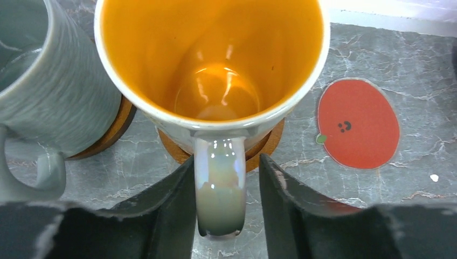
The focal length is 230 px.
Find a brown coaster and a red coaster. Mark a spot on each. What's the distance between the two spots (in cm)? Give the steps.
Brown coaster: pixel (265, 147), depth ≈ 19.7 cm
Red coaster: pixel (357, 121), depth ≈ 21.6 cm
Gap in the image plane ≈ 9.1 cm
Depth gap = 21.6 - 19.7 = 1.9 cm
Total distance = √(gap in the image plane² + depth gap²) = √(9.1² + 1.9²) = 9.3 cm
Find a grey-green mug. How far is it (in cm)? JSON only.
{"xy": [61, 94], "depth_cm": 12.9}
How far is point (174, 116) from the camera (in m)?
0.074
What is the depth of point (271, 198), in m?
0.110
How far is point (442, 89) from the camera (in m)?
0.229
